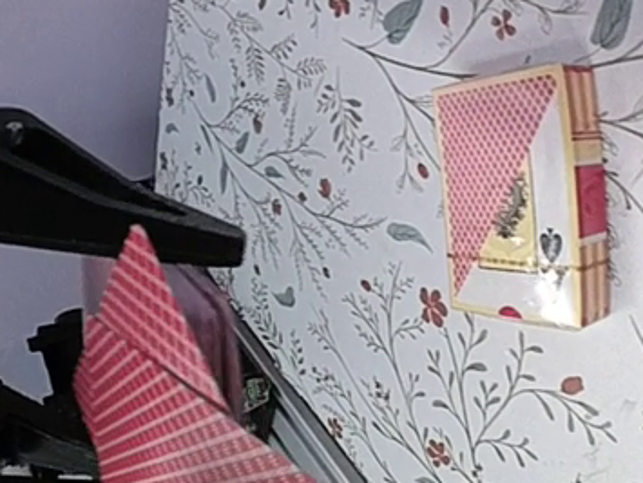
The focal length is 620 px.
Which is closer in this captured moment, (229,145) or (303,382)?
(303,382)

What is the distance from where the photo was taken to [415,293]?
0.300 m

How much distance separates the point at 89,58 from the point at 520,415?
0.482m

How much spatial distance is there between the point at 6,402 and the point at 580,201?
195 mm

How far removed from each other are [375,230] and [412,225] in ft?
0.093

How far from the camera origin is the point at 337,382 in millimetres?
369

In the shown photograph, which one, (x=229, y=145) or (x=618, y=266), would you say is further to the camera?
(x=229, y=145)

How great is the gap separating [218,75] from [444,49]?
0.221 metres

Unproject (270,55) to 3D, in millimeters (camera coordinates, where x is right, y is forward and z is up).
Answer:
(-30, 373, 116)

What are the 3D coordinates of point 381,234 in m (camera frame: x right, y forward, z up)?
(0.030, 0.314, 0.004)

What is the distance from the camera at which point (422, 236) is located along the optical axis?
0.289 meters

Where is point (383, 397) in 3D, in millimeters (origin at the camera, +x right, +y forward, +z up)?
(35, 332, -85)

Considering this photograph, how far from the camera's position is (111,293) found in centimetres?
10.7

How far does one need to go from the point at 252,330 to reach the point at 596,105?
12.23 inches

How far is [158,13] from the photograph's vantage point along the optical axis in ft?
1.794

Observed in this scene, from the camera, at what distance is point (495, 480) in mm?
268

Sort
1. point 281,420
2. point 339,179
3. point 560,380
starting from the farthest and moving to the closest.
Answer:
point 281,420 > point 339,179 > point 560,380

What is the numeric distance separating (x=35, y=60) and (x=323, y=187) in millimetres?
330

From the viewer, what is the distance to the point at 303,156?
1.190ft

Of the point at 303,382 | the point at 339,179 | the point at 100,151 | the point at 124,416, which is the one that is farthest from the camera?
the point at 100,151

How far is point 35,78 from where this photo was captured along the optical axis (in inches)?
20.24

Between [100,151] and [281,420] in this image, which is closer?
[281,420]

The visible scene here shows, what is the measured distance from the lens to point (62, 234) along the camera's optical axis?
11.3cm
